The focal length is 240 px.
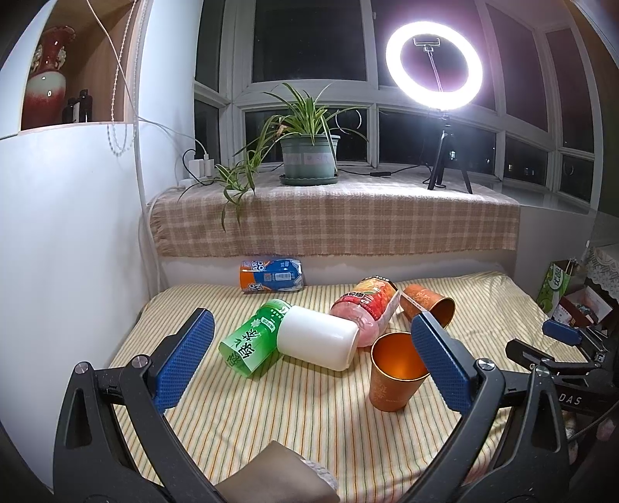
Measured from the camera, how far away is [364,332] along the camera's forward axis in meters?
0.307

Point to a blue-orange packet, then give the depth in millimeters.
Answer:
(270,274), 456 millimeters

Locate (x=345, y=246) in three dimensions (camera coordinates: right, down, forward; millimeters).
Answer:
(72, 4, 488)

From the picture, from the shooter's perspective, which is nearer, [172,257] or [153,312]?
[153,312]

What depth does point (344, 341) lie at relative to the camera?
270mm

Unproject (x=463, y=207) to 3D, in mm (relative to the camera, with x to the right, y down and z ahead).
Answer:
(345, -83, 452)

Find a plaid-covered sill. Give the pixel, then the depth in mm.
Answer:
[332,220], 468 mm

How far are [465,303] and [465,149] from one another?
3.798 ft

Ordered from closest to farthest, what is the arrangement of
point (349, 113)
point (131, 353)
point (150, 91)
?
1. point (131, 353)
2. point (150, 91)
3. point (349, 113)

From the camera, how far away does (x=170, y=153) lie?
541 mm

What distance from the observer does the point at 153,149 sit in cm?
45.9

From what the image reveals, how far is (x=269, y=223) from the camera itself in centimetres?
47.0

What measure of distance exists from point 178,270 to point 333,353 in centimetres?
42.8

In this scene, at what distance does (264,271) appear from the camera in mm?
456

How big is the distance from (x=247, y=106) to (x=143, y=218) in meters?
0.839

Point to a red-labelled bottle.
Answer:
(368, 307)

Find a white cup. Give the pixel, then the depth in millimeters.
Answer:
(317, 342), 277 millimeters

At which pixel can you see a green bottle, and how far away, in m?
(252,342), 0.278 m

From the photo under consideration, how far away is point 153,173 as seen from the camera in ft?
1.561

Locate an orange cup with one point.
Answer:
(394, 371)

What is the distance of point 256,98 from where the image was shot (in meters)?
0.994

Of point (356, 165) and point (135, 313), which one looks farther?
point (356, 165)

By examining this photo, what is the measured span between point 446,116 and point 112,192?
0.773m
